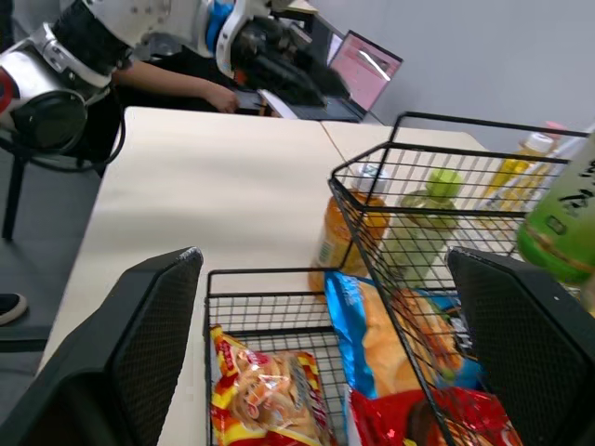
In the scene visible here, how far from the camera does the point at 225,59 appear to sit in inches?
13.56

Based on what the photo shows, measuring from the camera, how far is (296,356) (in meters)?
0.315

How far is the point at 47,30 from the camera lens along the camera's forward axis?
1.042 ft

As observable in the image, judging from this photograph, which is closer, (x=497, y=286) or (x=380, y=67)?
(x=497, y=286)

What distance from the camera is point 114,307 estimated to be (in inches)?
2.59

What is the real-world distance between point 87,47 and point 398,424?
1.293ft

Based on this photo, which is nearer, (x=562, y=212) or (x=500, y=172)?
(x=562, y=212)

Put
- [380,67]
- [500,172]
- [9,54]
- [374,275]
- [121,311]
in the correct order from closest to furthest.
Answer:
[121,311]
[374,275]
[9,54]
[500,172]
[380,67]

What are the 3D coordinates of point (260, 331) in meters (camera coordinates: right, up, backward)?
(-0.040, -0.108, -0.371)

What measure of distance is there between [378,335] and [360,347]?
0.063 ft

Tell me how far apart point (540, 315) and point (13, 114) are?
1.289 feet

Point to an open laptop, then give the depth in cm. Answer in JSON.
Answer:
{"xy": [360, 67], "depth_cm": 119.4}

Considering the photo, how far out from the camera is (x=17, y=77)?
0.305 metres

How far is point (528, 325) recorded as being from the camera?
0.225 ft

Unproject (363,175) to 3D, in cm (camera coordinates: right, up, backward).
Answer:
(5.7, 4.6, -32.8)

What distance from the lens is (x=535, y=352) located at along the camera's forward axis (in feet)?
0.220

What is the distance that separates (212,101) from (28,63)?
2.521 feet

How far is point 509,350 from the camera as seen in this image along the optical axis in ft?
0.246
